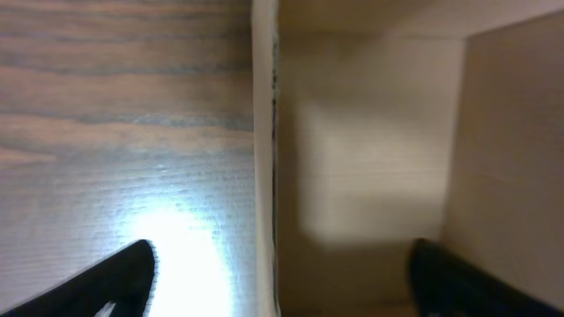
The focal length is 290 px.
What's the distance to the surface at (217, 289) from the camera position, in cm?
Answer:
Approximately 18.5cm.
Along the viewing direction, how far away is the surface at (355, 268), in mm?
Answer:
Roughly 195mm.
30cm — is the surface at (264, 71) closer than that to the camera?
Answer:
Yep
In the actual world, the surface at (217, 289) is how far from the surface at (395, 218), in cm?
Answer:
12.6cm
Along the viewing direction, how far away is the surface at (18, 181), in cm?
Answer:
Close to 15.7cm.
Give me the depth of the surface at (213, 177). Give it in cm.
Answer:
It's roughly 17.1cm from the lens.
